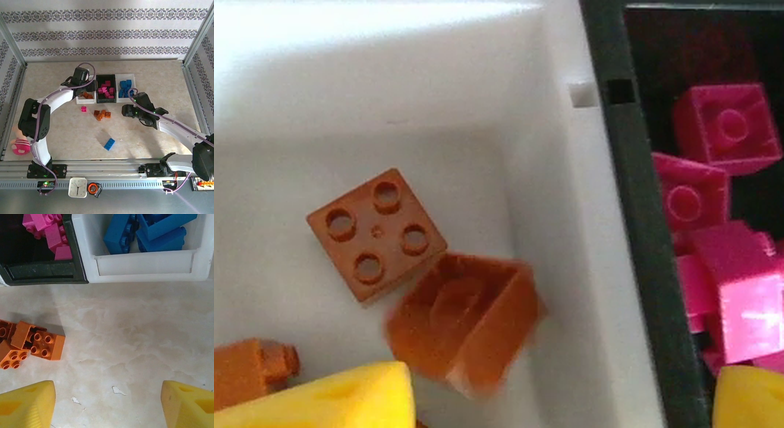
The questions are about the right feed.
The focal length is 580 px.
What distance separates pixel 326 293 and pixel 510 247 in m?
0.063

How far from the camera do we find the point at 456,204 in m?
0.210

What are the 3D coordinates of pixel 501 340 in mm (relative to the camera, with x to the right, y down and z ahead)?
(1, 33, 153)

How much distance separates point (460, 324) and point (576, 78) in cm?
7.1

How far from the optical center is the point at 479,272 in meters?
0.166

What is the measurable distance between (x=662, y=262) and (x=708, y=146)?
0.285ft

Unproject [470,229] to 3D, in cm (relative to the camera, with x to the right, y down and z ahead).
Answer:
(-0.9, 0.5, 20.9)

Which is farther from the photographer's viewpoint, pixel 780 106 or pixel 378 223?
pixel 780 106

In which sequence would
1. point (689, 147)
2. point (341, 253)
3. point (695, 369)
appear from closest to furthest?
point (695, 369)
point (341, 253)
point (689, 147)

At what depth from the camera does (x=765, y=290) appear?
0.164m

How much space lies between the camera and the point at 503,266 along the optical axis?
0.527ft

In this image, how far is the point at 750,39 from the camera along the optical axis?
0.176m

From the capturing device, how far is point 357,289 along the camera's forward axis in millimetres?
180

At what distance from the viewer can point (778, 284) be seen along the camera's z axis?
0.164 metres

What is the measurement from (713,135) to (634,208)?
93mm

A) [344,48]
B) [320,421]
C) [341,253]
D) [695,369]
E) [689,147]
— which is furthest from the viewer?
[689,147]

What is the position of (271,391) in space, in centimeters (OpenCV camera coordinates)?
(-6.0, 4.7, 16.3)

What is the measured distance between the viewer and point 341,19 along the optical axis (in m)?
0.143

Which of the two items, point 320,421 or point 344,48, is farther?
point 344,48

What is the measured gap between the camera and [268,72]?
6.40 inches

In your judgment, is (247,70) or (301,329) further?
(301,329)

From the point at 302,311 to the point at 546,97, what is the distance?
107 mm

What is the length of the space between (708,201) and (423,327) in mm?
109
